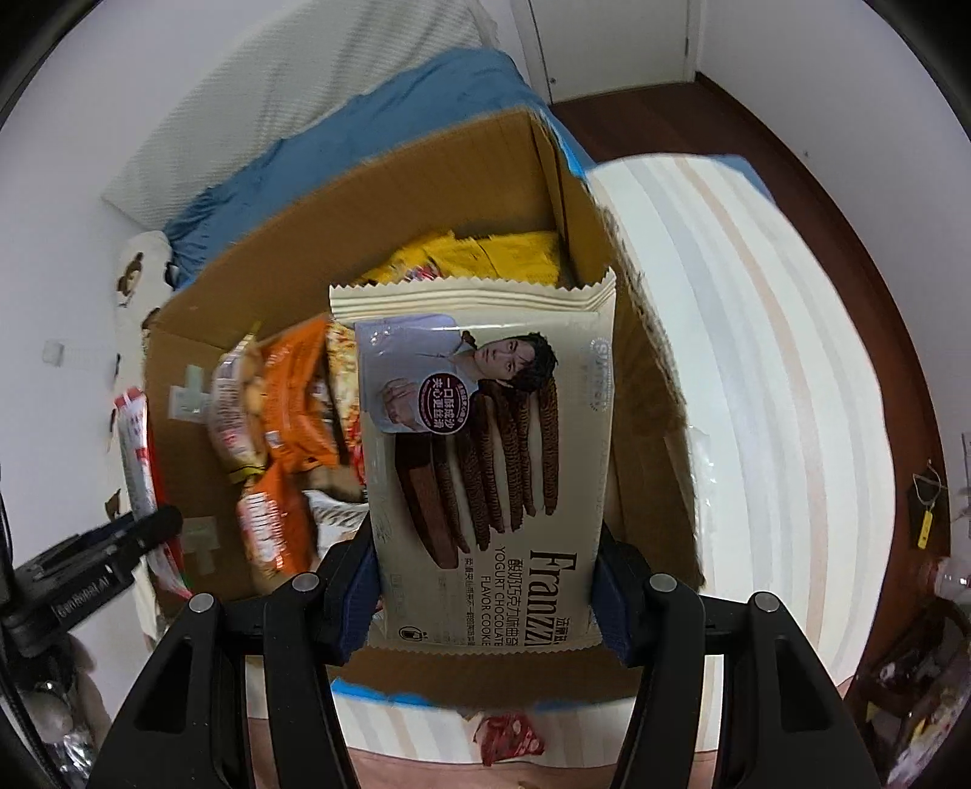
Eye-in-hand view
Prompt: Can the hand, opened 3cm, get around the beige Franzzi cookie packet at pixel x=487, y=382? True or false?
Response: False.

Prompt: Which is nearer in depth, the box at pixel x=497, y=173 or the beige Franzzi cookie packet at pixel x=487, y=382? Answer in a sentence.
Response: In the comparison between the box at pixel x=497, y=173 and the beige Franzzi cookie packet at pixel x=487, y=382, the closer to the camera is the beige Franzzi cookie packet.

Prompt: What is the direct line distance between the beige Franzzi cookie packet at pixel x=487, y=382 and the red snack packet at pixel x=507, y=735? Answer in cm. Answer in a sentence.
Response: distance from the beige Franzzi cookie packet at pixel x=487, y=382 to the red snack packet at pixel x=507, y=735 is roughly 25.8cm

